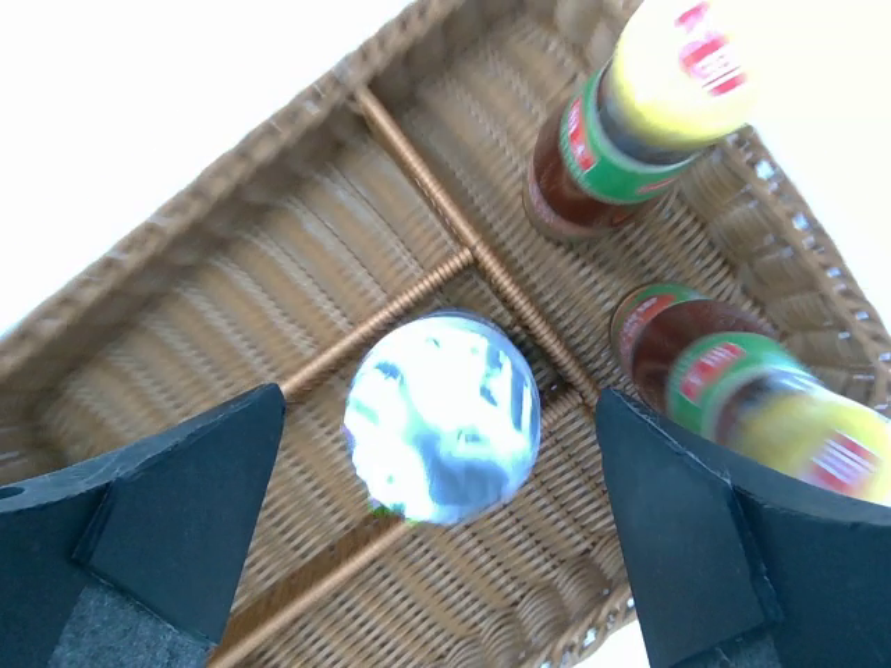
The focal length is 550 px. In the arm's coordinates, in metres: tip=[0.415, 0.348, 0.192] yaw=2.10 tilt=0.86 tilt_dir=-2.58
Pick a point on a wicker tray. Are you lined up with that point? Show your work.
Wicker tray: at (364, 212)
Spot straight below the gripper: (439, 395)
Error right in the image ~ -0.053 m
Error up in the image ~ 0.082 m
Image right, in the arm's axes = (cos(yaw), sin(yaw)) = (cos(2.10), sin(2.10)) = (-0.505, 0.863)
Image up, in the arm's axes = (-sin(yaw), cos(yaw)) = (-0.863, -0.505)
Move = error right * image right + error up * image up = -0.053 * (-0.505, 0.863) + 0.082 * (-0.863, -0.505) = (-0.044, -0.087) m
New position = tip + move = (0.415, 0.348) + (-0.044, -0.087) = (0.371, 0.261) m
Distance to move = sqrt((-0.044)**2 + (-0.087)**2) = 0.097 m
Lined up (within 0.02 m)? 0.097 >= 0.02, so no
